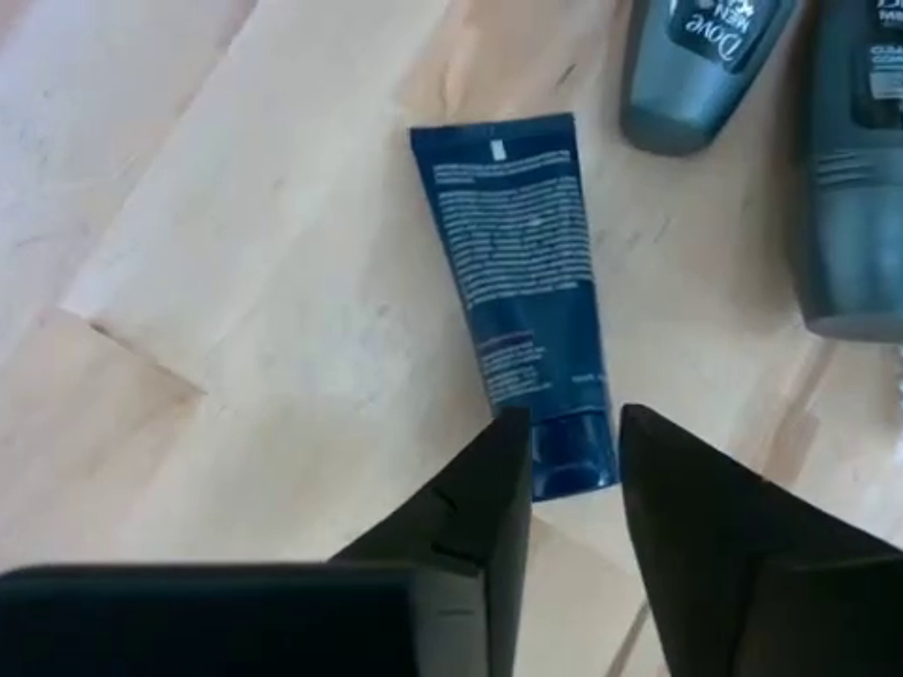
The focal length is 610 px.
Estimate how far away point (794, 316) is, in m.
0.180
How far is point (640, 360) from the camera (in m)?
0.173
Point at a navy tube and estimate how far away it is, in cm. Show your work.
Location: (501, 177)
Endpoints: (491, 124), (540, 499)
Size in pixels = sqrt((540 - 491)**2 + (499 - 124)**2) = 378 px
Real size ~ 9.6 cm
Distance from the camera = focal length * real size / size in pixels = 610 * 9.6 / 378 = 15.5 cm
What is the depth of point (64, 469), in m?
0.154
